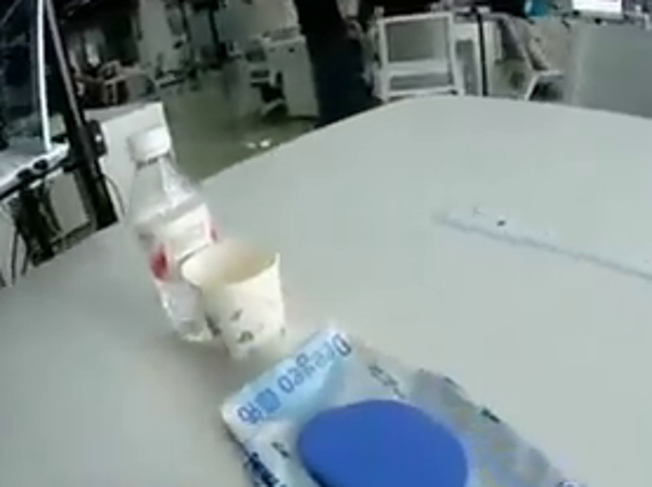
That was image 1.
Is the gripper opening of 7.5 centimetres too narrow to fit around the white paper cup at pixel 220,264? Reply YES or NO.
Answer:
NO.
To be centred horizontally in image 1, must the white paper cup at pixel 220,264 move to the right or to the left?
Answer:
Right.
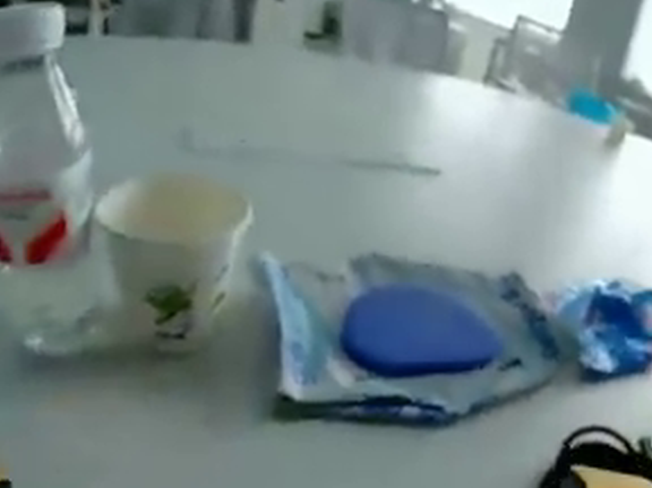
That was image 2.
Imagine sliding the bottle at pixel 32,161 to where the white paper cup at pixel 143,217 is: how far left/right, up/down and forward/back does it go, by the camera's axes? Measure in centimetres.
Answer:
3.0 centimetres to the right, 1.6 centimetres down and 7.2 centimetres forward.
